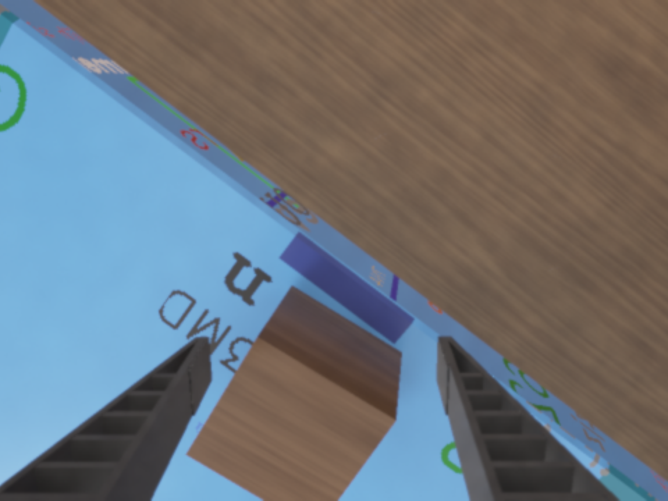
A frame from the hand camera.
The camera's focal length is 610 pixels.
When you look at this photo, can you tell me which of the two, the block near (302,405) or the point at (219,174), is positioned farther away from the camera that took it?
the point at (219,174)
Find out if the point at (530,298) is farther than 0.59 metres from the camera
yes
0.37 metres: is the point at (301,13) farther than that from the camera?
yes
Of the point at (35,49) and the point at (395,205), is the latter farther from the camera?
yes
